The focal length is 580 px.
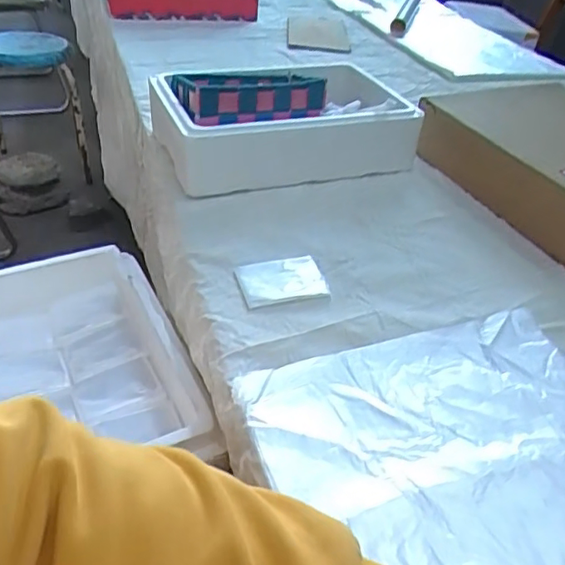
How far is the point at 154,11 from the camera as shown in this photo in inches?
49.63

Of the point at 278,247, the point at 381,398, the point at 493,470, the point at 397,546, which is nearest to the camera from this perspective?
the point at 397,546

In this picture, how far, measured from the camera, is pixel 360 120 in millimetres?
725

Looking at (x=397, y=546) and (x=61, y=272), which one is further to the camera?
(x=61, y=272)

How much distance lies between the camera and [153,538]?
0.828 feet

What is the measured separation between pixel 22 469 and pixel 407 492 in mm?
273

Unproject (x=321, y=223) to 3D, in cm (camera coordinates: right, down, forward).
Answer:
(4.5, -6.8, 67.2)

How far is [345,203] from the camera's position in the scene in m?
0.713

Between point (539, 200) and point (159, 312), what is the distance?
445 mm

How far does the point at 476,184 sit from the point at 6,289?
23.02 inches

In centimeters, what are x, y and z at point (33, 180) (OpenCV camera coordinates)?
(-65.7, -26.9, 153.2)

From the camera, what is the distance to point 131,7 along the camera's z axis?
1.250m

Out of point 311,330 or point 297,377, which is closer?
point 297,377

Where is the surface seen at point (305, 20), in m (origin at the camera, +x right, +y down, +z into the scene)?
(0.055, -0.631, 1.397)

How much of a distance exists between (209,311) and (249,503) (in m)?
0.287

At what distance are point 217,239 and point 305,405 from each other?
9.63 inches

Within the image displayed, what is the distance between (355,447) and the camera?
442 mm

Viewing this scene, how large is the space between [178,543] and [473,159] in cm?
61.5

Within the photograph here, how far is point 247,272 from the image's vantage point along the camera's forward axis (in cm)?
59.9

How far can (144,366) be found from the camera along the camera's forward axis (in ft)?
2.108

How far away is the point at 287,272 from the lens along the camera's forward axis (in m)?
0.601

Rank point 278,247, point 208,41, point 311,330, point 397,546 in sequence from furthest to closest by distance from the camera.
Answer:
point 208,41 → point 278,247 → point 311,330 → point 397,546

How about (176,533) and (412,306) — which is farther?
(412,306)
